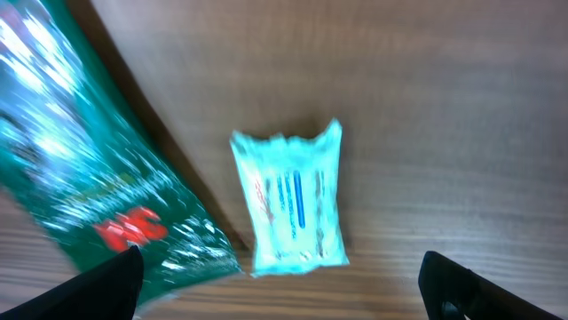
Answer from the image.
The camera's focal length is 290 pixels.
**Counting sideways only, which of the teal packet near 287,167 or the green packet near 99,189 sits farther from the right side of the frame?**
The green packet

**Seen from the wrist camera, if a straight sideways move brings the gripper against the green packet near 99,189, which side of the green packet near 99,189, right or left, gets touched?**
Right

